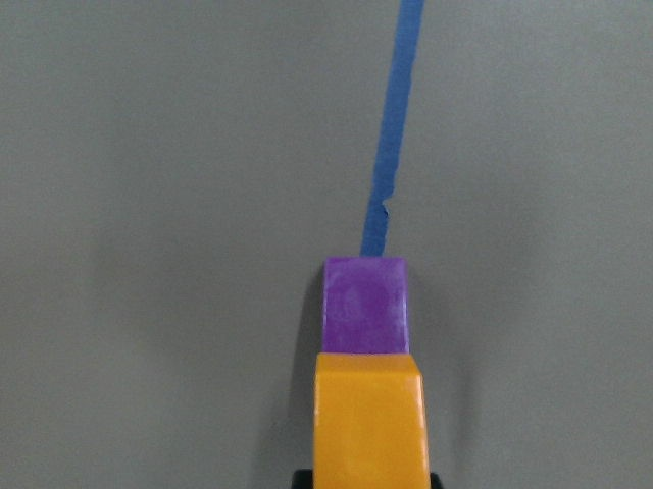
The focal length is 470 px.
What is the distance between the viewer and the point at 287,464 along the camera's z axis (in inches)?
7.90

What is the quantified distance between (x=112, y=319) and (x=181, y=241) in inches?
1.80

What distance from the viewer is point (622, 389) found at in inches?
7.56

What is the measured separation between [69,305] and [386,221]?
0.143 meters

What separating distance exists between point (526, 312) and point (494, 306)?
0.53 inches

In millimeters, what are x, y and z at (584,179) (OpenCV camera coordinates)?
(105, -26, 194)

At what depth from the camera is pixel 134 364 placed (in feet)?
0.674

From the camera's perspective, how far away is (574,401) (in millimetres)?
193

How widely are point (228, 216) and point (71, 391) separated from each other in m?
0.104

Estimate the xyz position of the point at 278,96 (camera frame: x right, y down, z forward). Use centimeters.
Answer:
(-2.1, -6.3, 20.2)

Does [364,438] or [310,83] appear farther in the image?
[310,83]

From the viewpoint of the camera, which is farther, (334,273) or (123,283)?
(123,283)

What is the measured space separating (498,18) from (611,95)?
56mm

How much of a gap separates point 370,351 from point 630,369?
11.2cm

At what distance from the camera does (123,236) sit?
0.677ft

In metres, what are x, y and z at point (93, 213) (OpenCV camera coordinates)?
(-0.103, -0.013, 0.207)

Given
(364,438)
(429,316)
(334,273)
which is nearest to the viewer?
(364,438)

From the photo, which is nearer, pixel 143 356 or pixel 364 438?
pixel 364 438

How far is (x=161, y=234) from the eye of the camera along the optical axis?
8.08 inches

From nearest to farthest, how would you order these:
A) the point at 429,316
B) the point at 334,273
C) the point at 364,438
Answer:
the point at 364,438
the point at 334,273
the point at 429,316

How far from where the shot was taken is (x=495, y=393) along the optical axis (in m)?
0.195

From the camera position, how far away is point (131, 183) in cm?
20.6

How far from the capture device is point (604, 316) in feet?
0.633
